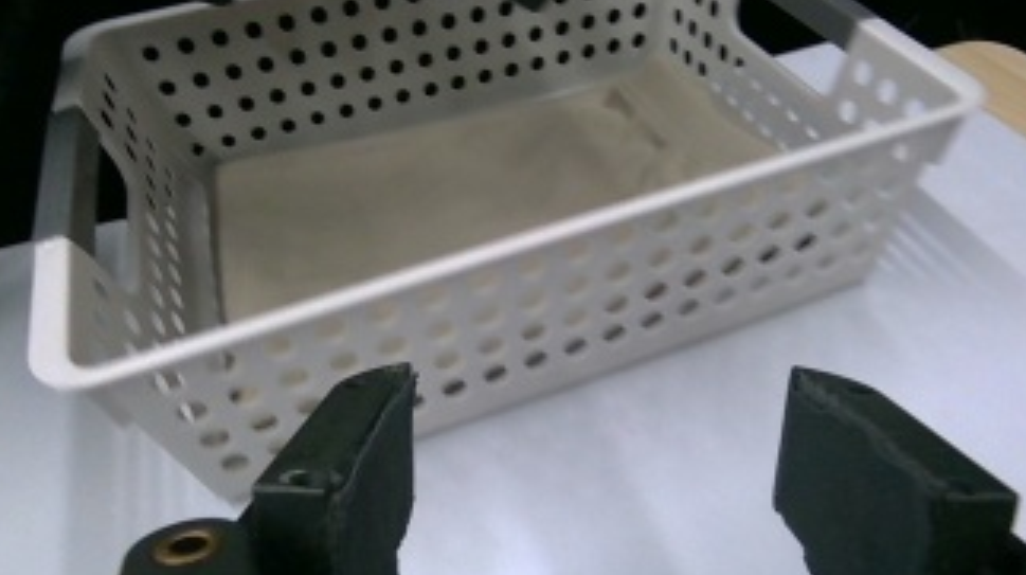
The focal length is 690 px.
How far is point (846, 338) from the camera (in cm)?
26.9
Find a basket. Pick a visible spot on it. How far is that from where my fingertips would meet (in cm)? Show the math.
Where the fingertips would meet: at (584, 402), depth ≈ 11.2 cm
Basket: at (525, 284), depth ≈ 20.9 cm
Ahead = object depth − fingertip depth = 20.9 − 11.2 = 9.7 cm
Right of the fingertips ≈ -1.0 cm
Down from the fingertips ≈ -3.0 cm
Distance = √(ahead² + right² + down²) = √(9.7² + (-1.0)² + (-3.0)²) = 10.2 cm
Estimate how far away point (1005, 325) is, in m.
0.27
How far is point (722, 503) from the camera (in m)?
0.23
